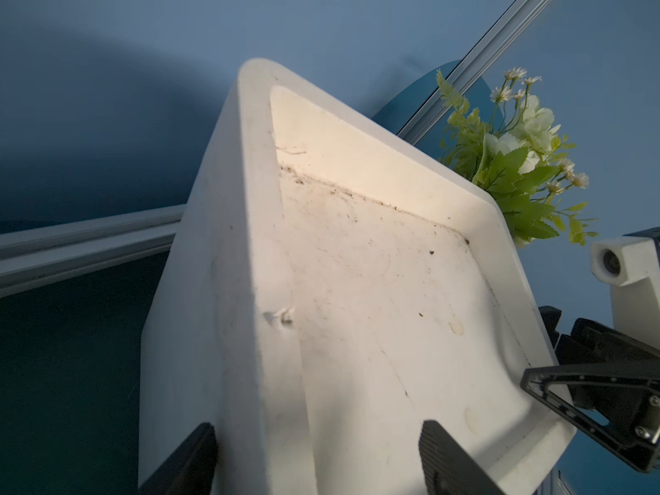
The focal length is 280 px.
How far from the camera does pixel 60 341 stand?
23.2 cm

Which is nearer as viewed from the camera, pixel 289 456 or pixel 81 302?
pixel 289 456

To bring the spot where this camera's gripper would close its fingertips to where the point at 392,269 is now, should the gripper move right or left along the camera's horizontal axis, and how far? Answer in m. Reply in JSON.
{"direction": "right", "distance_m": 0.046}

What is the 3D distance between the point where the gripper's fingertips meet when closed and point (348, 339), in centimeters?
5.3

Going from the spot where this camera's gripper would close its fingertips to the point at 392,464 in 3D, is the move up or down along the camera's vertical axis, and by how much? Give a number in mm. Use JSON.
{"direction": "down", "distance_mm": 43}

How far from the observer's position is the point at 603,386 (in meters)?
0.198

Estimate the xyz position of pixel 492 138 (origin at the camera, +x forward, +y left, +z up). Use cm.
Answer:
(35.4, -19.9, 12.4)

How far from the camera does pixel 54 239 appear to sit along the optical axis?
0.231 m

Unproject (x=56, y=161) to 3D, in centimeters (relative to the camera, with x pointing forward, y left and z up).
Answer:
(21.2, 21.4, 6.2)

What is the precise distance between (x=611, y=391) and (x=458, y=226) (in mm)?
158

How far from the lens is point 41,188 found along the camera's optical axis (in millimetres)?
221

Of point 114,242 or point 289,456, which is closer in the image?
point 289,456

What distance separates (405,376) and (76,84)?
27.2 cm

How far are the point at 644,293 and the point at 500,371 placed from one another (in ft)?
0.399

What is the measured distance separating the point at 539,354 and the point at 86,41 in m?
0.397

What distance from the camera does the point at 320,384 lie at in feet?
0.414

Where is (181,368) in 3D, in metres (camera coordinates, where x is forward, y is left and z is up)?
(0.123, 0.068, -0.052)

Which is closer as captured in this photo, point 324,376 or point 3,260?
point 324,376

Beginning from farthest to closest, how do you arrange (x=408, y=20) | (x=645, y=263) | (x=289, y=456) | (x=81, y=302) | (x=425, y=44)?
(x=425, y=44)
(x=408, y=20)
(x=81, y=302)
(x=645, y=263)
(x=289, y=456)

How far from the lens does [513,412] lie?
20.8cm

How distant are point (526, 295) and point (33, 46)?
0.387 metres

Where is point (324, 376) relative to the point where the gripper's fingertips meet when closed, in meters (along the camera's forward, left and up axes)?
(0.036, 0.000, -0.002)

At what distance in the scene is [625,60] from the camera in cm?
45.8

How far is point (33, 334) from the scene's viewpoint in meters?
0.223

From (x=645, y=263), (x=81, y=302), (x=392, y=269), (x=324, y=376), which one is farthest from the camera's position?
(x=81, y=302)

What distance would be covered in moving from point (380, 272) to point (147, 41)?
0.706 ft

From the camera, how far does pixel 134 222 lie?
0.280 meters
